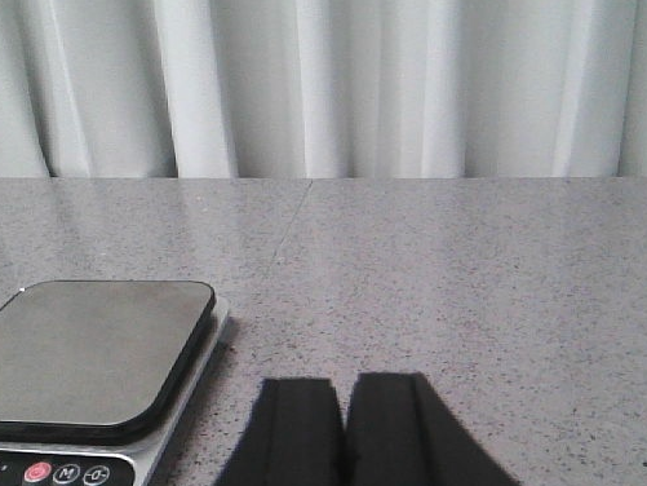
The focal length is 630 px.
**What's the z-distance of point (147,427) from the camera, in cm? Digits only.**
32.7

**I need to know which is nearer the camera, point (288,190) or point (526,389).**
point (526,389)

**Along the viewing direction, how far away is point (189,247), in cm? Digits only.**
57.1

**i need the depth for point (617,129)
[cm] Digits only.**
66.5

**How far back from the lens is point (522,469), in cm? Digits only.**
31.9

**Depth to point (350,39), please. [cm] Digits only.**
67.8

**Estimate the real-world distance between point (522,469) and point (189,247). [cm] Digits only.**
35.2

